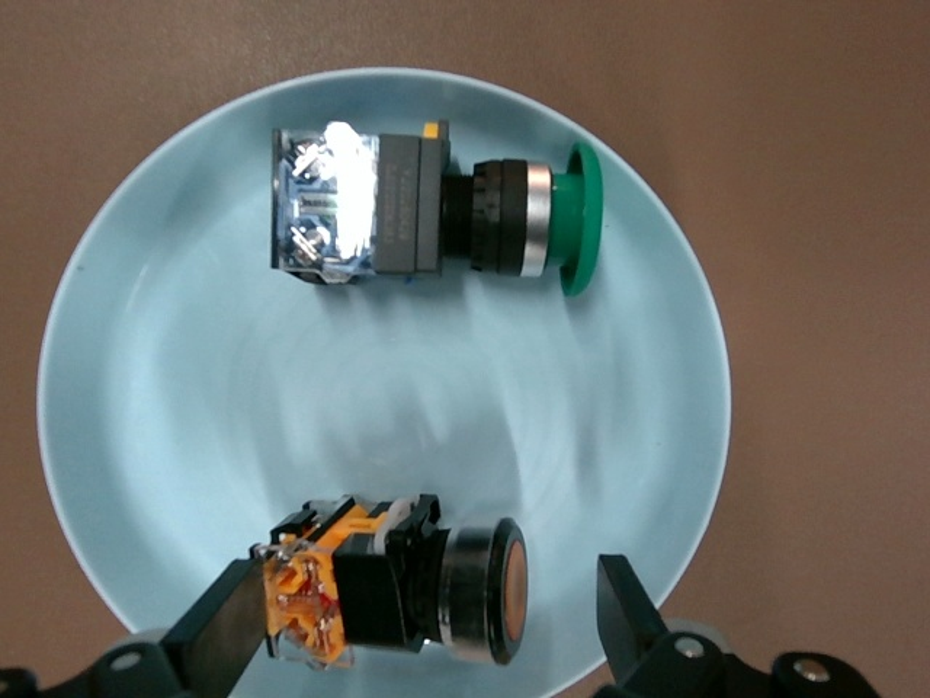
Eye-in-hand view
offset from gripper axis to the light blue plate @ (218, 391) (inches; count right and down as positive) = -2.5, -2.0
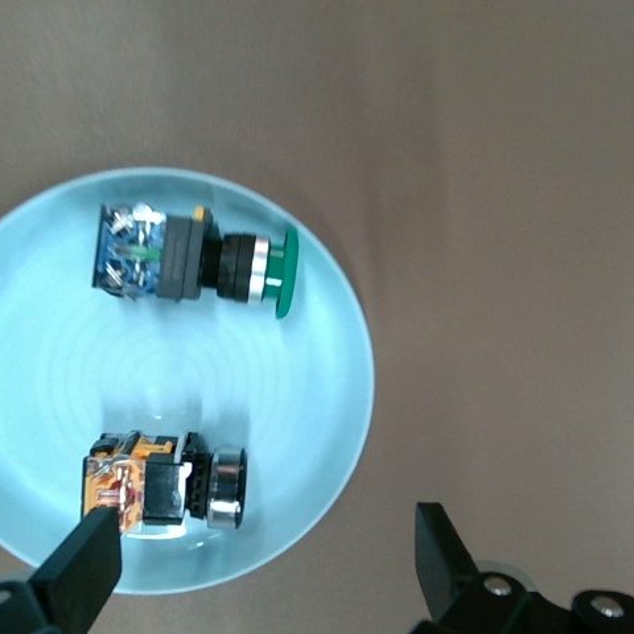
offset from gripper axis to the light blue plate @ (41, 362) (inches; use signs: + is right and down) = -4.1, -1.5
